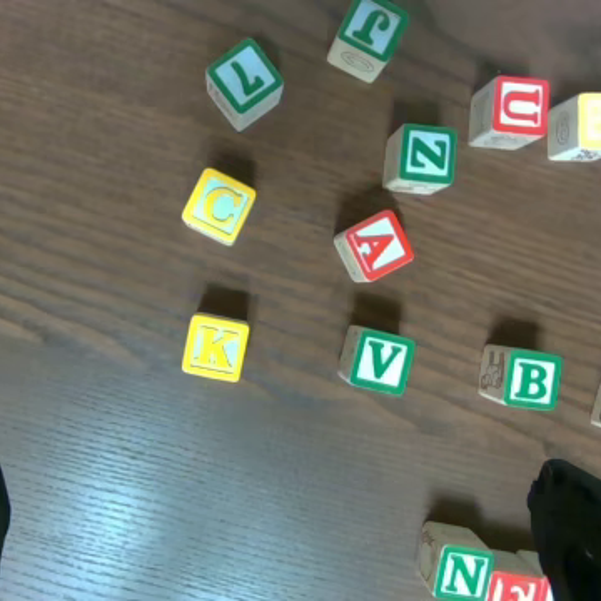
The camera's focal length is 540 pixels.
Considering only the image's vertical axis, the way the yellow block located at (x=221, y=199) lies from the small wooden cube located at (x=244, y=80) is down.
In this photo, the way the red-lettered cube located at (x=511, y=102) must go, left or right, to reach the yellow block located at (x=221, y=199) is left.
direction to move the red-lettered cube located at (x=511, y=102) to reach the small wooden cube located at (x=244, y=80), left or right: left
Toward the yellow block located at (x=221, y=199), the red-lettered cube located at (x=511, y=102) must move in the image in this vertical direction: down.
